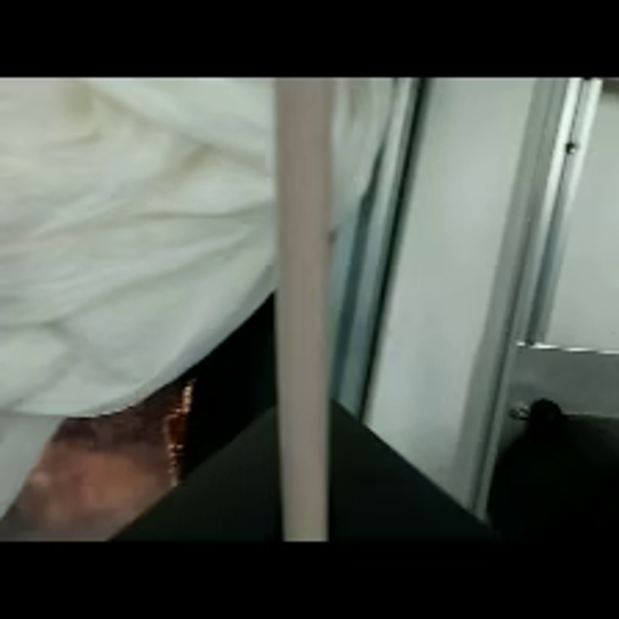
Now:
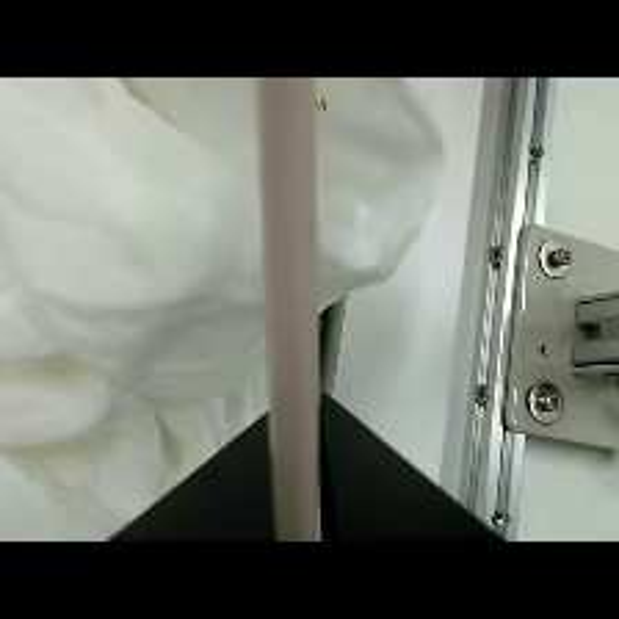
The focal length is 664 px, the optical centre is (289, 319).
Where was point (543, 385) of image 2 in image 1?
out of view
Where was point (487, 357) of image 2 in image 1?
out of view
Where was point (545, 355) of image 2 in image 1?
out of view
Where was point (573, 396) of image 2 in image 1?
out of view
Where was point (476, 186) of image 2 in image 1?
out of view
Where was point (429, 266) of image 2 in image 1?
out of view
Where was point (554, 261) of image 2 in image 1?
out of view
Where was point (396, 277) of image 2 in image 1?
out of view
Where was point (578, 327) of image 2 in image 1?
out of view
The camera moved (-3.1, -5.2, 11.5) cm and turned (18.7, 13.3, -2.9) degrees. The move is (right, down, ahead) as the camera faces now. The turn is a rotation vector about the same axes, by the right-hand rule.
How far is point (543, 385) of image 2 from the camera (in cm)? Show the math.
Match in image 1: out of view, so can't triangulate
Estimated depth: about 30.7 cm
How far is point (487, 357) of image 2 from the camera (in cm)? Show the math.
Match in image 1: out of view, so can't triangulate
Estimated depth: about 31.4 cm
